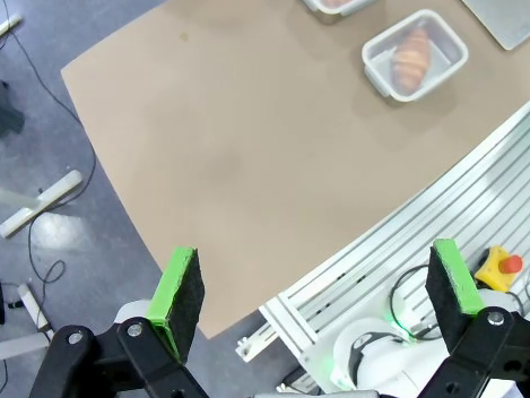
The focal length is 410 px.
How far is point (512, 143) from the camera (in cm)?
90.3
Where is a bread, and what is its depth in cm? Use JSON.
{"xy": [411, 55], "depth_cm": 73.8}
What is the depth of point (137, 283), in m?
1.434
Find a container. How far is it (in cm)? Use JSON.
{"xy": [449, 52], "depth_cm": 77.1}
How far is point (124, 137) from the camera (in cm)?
69.6
